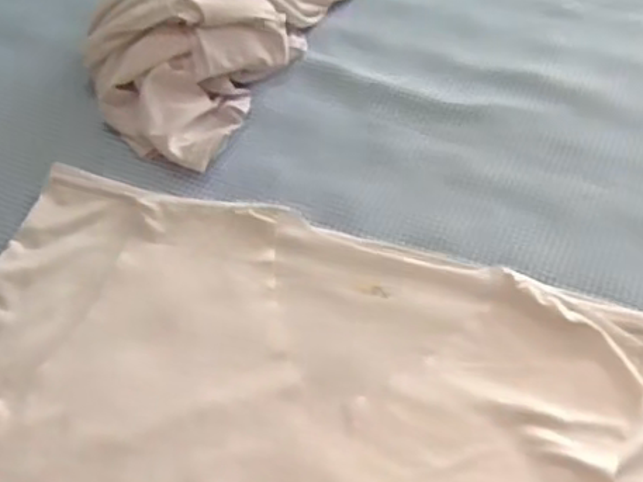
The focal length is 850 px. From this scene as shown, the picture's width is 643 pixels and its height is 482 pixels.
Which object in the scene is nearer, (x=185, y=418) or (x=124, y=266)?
(x=185, y=418)

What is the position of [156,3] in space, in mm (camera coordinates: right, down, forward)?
(-128, -185, 667)

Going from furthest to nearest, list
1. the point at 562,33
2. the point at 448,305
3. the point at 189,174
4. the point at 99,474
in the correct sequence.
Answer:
the point at 562,33, the point at 189,174, the point at 448,305, the point at 99,474

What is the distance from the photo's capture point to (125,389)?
20.16 inches

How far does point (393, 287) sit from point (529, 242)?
4.09 inches

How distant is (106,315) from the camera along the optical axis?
554 mm

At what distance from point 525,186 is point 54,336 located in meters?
0.347

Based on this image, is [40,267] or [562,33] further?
[562,33]

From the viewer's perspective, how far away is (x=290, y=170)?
64.4 centimetres

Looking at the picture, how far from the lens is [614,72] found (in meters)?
0.724

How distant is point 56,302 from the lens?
1.813 feet

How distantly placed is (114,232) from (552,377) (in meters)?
0.306

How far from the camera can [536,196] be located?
0.626 metres

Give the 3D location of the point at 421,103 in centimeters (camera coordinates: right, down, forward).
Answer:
(8.2, -11.3, 69.9)

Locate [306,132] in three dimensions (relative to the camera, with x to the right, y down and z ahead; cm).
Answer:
(-1.2, -8.5, 67.3)

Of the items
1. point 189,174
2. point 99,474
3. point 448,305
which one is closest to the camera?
point 99,474

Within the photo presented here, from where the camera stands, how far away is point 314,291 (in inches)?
22.21

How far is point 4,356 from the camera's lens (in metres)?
0.523

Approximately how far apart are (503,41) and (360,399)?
41.0 centimetres

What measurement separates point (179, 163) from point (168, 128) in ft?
0.102

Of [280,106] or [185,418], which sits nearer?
[185,418]

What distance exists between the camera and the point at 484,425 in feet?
1.639

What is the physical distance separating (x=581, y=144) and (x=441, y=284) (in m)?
0.186
